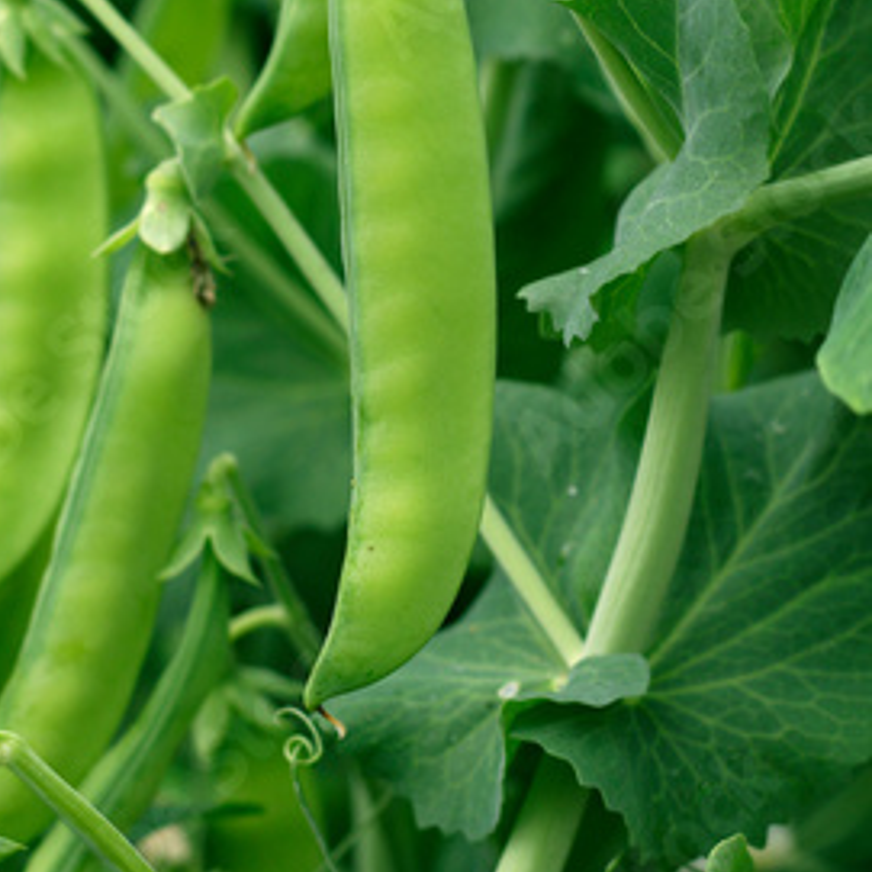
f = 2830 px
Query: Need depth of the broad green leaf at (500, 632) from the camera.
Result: 13.0 inches
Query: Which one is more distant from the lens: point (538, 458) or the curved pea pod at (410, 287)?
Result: Point (538, 458)
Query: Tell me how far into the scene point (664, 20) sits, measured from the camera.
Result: 11.6 inches
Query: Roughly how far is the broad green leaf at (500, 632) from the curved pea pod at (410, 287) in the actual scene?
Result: 2.7 inches
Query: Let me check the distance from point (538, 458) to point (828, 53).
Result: 2.8 inches
